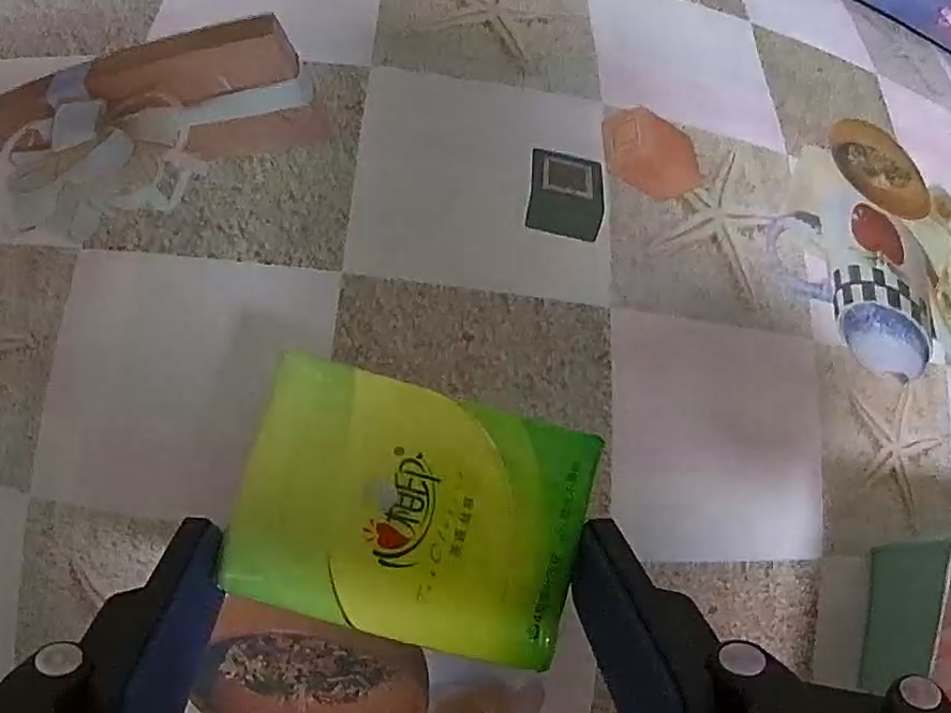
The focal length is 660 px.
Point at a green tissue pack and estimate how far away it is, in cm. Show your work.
Location: (413, 508)
Edge pixels: (245, 467), (574, 560)
Size in pixels = sqrt((574 - 245)**2 + (560 - 467)**2) = 342 px
True size ~ 6.2 cm
Depth = focal length * true size / size in pixels = 660 * 6.2 / 342 = 12.0 cm
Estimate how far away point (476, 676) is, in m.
0.131
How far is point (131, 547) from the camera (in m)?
0.132
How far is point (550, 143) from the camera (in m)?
0.168
